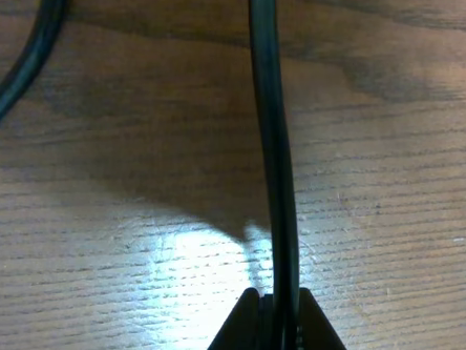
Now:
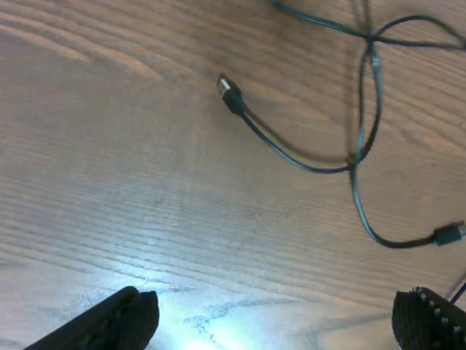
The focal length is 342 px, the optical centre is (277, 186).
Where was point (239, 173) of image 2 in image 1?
out of view
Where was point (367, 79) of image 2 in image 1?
out of view
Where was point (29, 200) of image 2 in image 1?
out of view
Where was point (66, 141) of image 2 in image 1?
out of view
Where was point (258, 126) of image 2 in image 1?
out of view
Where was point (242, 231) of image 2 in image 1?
out of view
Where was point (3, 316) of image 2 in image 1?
out of view
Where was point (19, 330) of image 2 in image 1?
out of view
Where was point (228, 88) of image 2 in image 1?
out of view
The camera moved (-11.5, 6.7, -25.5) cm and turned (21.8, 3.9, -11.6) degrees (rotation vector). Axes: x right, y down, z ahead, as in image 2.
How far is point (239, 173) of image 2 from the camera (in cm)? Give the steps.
Same point in image 1: out of view, so can't triangulate
Estimated depth ≈ 32.4 cm
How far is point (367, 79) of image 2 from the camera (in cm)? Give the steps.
Same point in image 1: out of view, so can't triangulate
Estimated depth ≈ 34.8 cm
